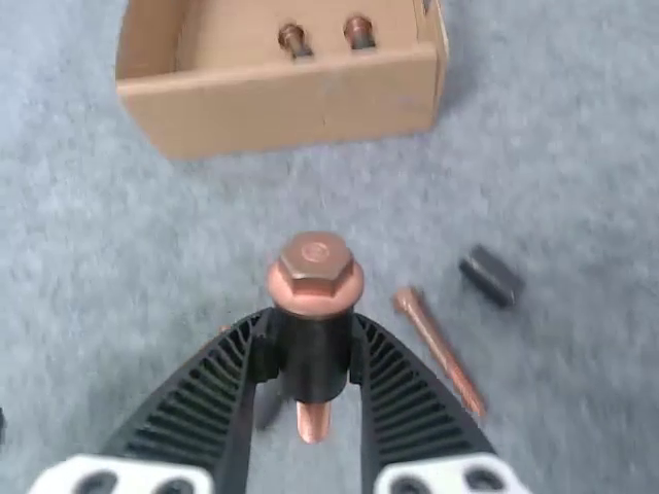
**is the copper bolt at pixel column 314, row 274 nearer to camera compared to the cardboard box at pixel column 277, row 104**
yes

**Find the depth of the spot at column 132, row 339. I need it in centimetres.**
The range from the camera to the spot at column 132, row 339 is 28.0cm.

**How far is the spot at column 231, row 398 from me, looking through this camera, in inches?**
The camera is separated from the spot at column 231, row 398 by 3.8in.

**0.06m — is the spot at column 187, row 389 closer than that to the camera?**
no

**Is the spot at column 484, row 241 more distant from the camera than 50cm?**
no

